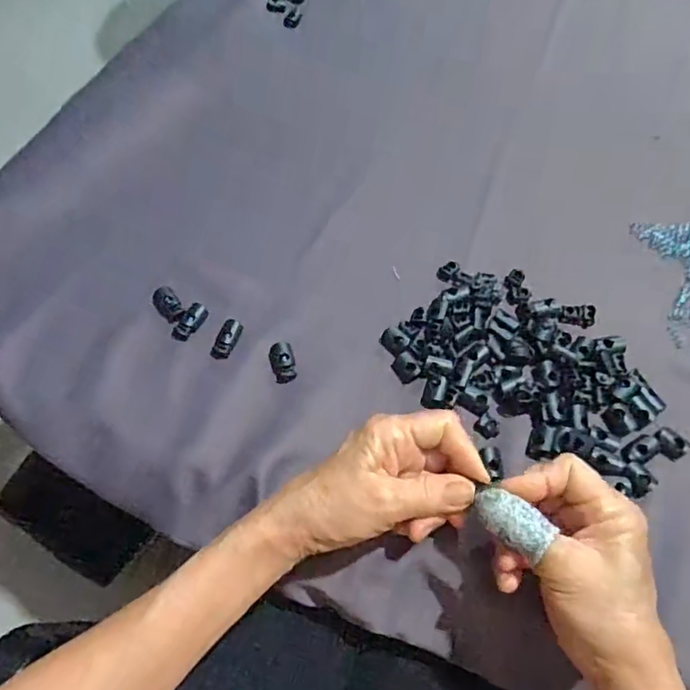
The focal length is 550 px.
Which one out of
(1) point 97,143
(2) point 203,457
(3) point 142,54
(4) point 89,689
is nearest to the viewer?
(4) point 89,689

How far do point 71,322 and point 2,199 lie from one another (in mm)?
135

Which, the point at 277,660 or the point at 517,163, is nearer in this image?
the point at 277,660

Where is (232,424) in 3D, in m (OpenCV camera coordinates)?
(-0.076, 0.054, 0.378)

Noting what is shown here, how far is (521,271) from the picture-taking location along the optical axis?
43.1 cm

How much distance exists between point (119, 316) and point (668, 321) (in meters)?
0.41

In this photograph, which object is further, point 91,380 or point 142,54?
point 142,54

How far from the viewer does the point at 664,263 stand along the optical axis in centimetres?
43.8

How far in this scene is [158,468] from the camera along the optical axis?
37.3 centimetres

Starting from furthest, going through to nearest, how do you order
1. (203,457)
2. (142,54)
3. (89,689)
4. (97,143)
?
(142,54) → (97,143) → (203,457) → (89,689)

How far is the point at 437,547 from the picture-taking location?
0.33 m

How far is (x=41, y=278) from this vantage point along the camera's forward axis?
0.43 m

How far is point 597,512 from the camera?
287 millimetres

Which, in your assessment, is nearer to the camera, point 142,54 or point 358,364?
point 358,364

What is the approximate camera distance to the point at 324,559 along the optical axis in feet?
1.12

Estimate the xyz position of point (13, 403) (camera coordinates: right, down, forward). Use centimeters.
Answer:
(-24.1, 4.3, 40.5)

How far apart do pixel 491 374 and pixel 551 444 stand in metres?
0.06

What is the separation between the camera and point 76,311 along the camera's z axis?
419 millimetres

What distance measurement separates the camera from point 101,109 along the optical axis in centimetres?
51.0

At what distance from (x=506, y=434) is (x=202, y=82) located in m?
0.44

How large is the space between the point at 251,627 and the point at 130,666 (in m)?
0.14

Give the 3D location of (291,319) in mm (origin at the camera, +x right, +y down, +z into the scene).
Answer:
(-40, -20, 418)

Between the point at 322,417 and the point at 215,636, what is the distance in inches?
5.74
